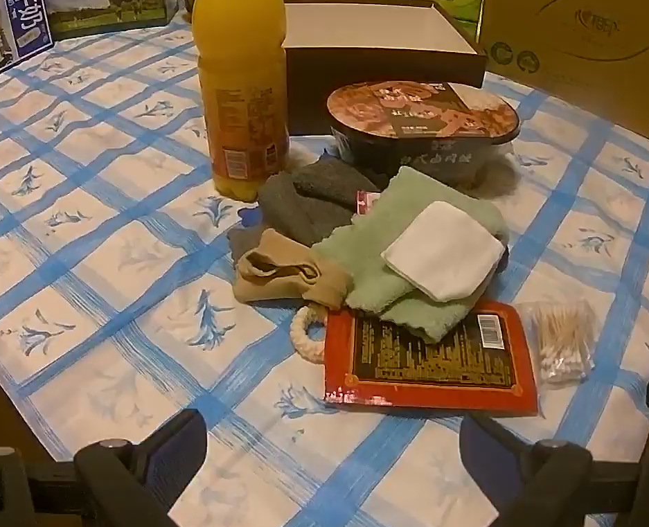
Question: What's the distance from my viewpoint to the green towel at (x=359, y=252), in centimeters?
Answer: 42.4

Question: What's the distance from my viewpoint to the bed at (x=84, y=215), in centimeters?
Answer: 51.6

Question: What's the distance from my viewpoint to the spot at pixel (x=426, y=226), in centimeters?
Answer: 40.8

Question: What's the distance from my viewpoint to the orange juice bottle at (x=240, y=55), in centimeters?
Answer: 43.7

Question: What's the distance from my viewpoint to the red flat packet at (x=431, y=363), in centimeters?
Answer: 37.3

